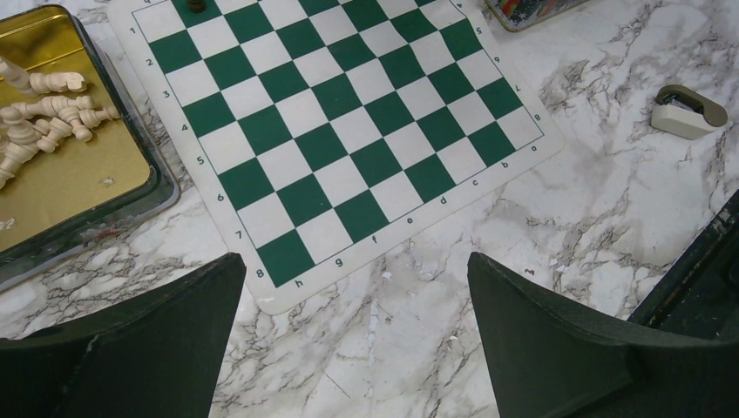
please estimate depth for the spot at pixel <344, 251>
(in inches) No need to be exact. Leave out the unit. 13
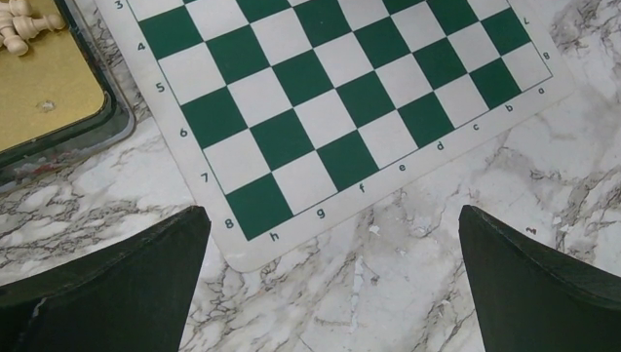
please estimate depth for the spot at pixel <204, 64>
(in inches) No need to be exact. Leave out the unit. 13
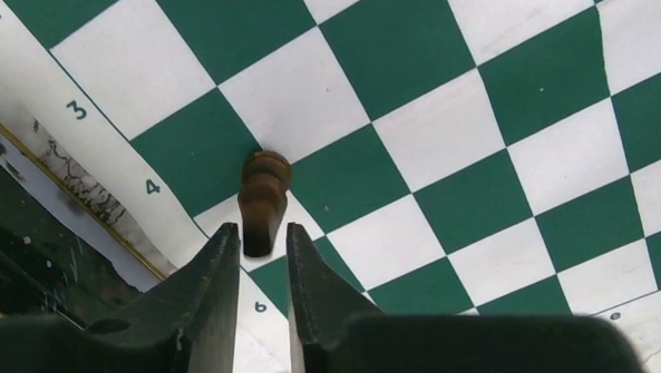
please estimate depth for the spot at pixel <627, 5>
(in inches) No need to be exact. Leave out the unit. 6
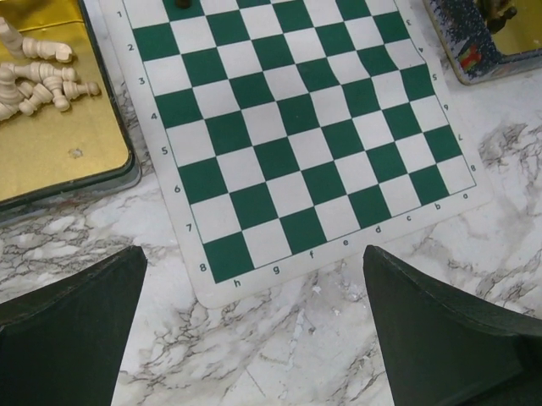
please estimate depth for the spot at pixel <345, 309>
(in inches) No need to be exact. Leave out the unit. 13
